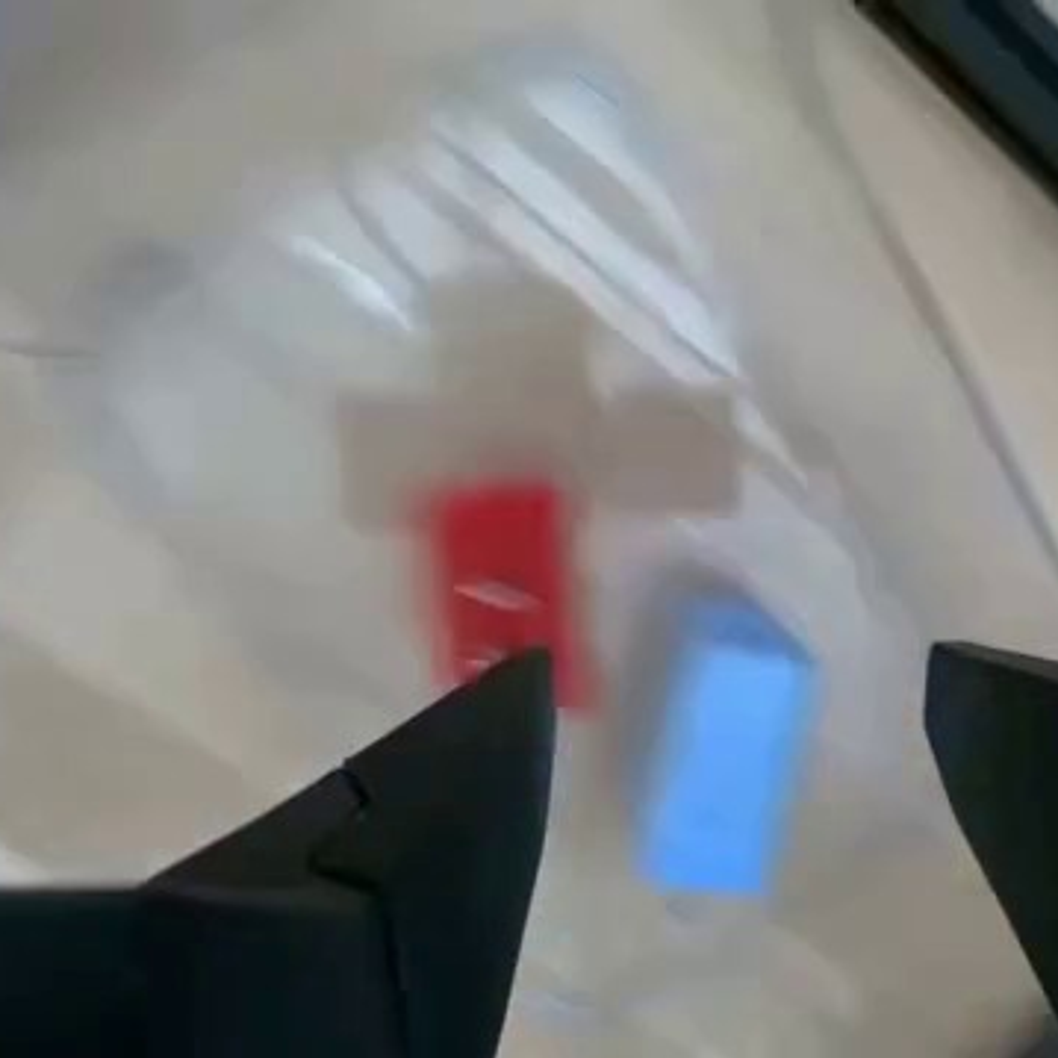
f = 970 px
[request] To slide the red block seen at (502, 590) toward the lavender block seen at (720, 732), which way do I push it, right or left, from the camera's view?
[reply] right
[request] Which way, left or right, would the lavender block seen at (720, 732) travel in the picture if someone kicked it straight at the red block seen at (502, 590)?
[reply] left
